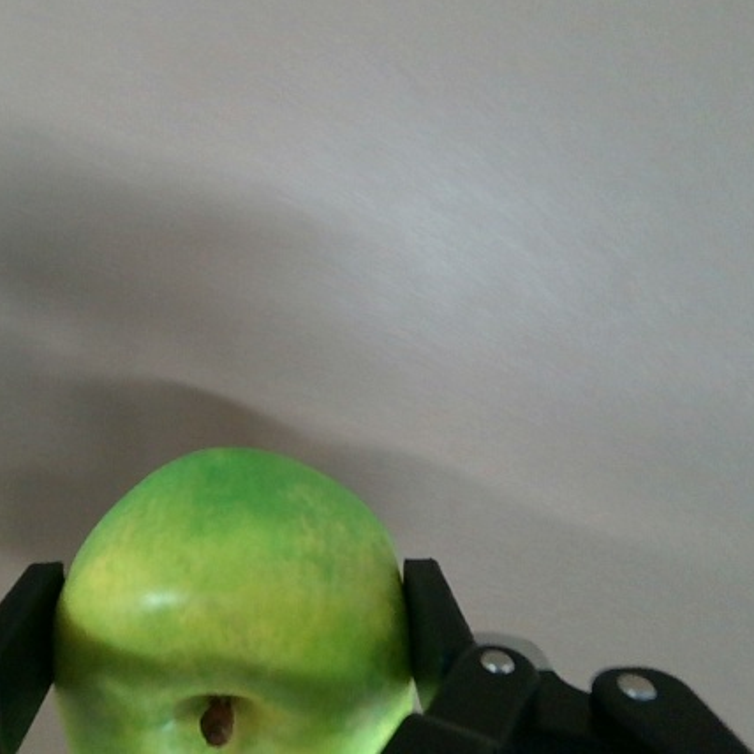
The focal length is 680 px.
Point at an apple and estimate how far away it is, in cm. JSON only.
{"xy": [233, 620], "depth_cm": 12.2}
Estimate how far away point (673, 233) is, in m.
0.220
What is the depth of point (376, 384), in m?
0.227
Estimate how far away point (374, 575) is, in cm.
13.5
